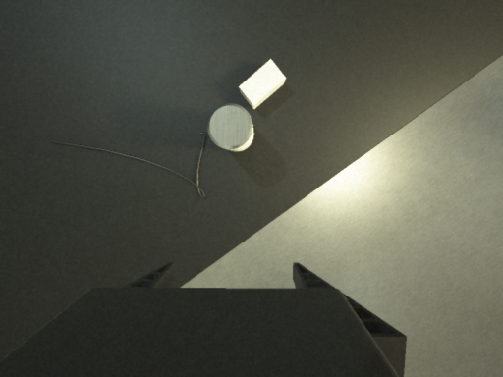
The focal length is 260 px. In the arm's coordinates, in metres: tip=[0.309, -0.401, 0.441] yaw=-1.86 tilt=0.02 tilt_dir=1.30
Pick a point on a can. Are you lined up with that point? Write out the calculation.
Can: at (231, 127)
Spot straight below the gripper: (250, 191)
Offset right in the image ≈ -0.024 m
Offset up in the image ≈ 0.109 m
Image right, in the arm's axes = (cos(yaw), sin(yaw)) = (cos(-1.86), sin(-1.86)) = (-0.285, -0.958)
Image up, in the arm's axes = (-sin(yaw), cos(yaw)) = (0.958, -0.285)
Move = offset right × image right + offset up × image up = -0.024 × (-0.285, -0.958) + 0.109 × (0.958, -0.285) = (0.111, -0.008) m
Goal = tip + move = (0.309, -0.401) + (0.111, -0.008) = (0.420, -0.409) m
Distance to move = √(0.111² + (-0.008)²) = 0.111 m
Lined up (within 0.02 m)? 0.111 ≥ 0.02, so no
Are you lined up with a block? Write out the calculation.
Block: at (262, 83)
Spot straight below the gripper: (250, 191)
Offset right in the image ≈ 0.021 m
Offset up in the image ≈ 0.191 m
Image right, in the arm's axes = (cos(yaw), sin(yaw)) = (cos(-1.86), sin(-1.86)) = (-0.285, -0.958)
Image up, in the arm's axes = (-sin(yaw), cos(yaw)) = (0.958, -0.285)
Move = offset right × image right + offset up × image up = 0.021 × (-0.285, -0.958) + 0.191 × (0.958, -0.285) = (0.177, -0.075) m
Goal = tip + move = (0.309, -0.401) + (0.177, -0.075) = (0.486, -0.476) m
Distance to move = √(0.177² + (-0.075)²) = 0.192 m
Lined up (within 0.02 m)? 0.192 ≥ 0.02, so no
